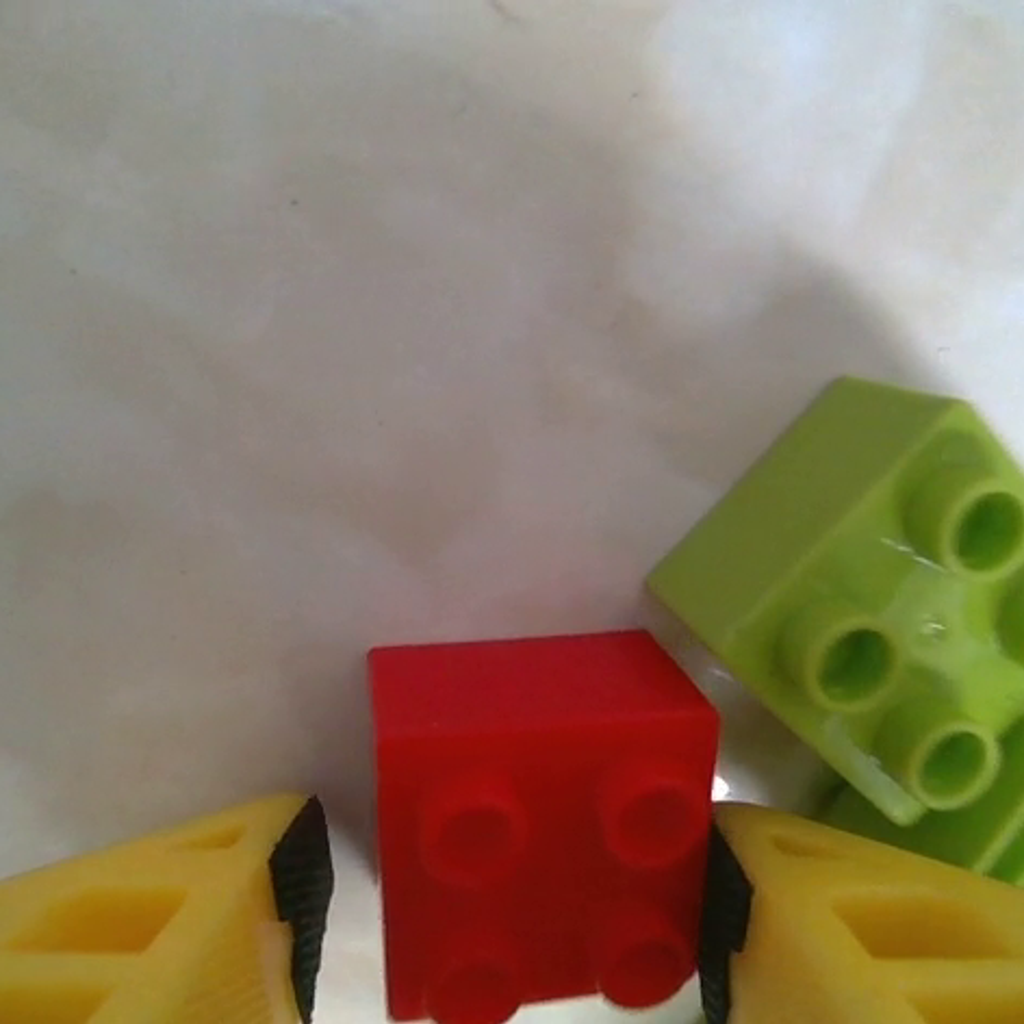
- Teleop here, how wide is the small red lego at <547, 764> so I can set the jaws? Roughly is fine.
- 0.03m
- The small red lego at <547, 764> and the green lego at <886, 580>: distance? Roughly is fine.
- 0.04m
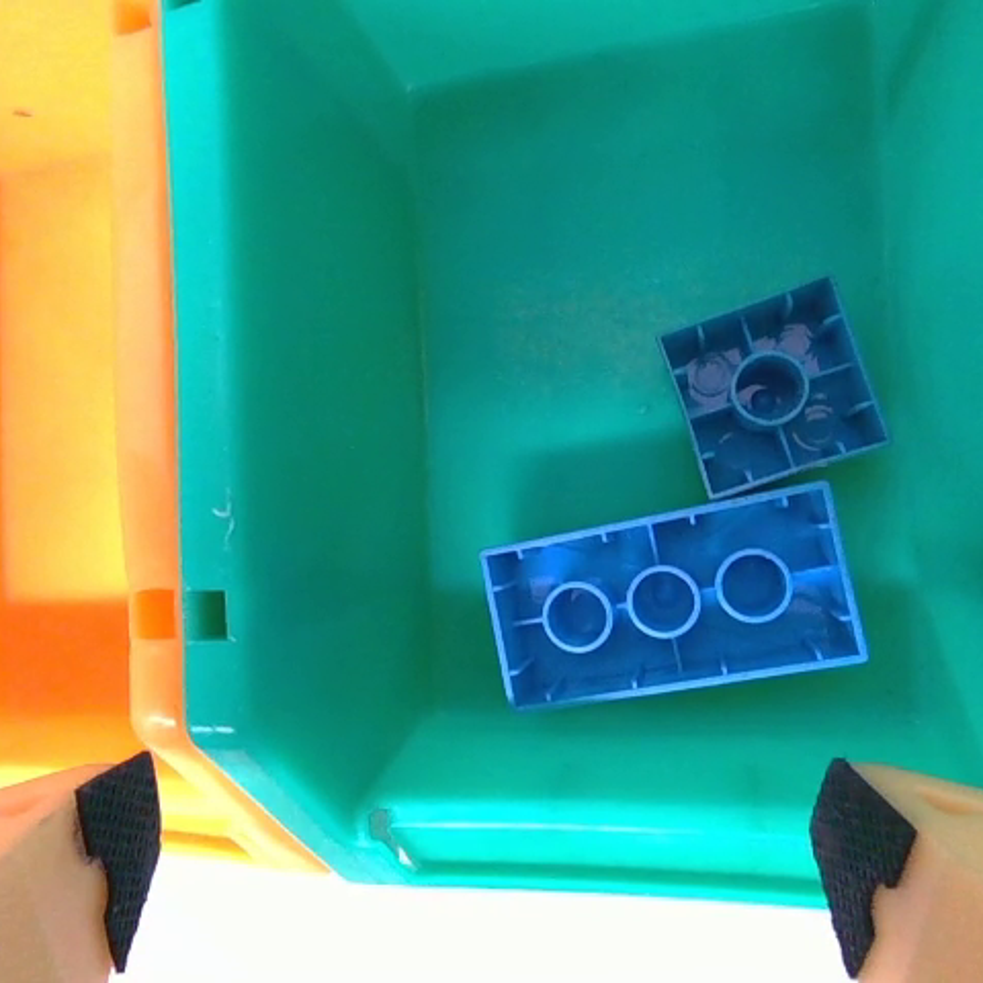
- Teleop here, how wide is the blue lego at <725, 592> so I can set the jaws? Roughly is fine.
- 0.03m
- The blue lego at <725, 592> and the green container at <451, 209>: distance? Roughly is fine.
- 0.10m
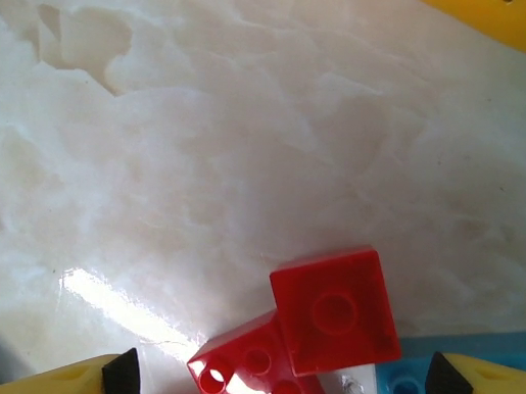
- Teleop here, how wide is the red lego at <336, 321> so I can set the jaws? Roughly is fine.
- 0.03m
